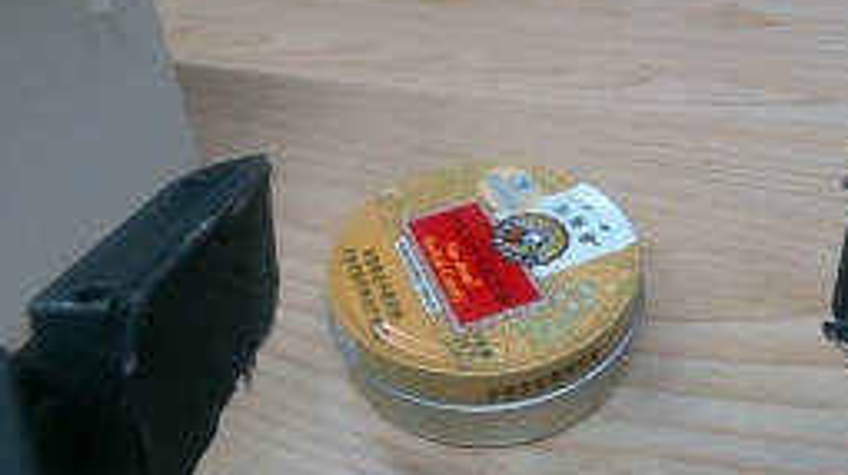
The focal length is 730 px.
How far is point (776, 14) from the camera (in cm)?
32.1
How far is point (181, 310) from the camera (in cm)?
7.3
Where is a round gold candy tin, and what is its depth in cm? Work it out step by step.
Pixel: (487, 257)
Endpoints: (330, 302), (640, 302)
Size in pixels = 640 - 330 = 310 px
Actual size: about 6.6 cm
Depth = focal length * actual size / size in pixels = 730 * 6.6 / 310 = 15.5 cm
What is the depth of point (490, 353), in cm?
14.1
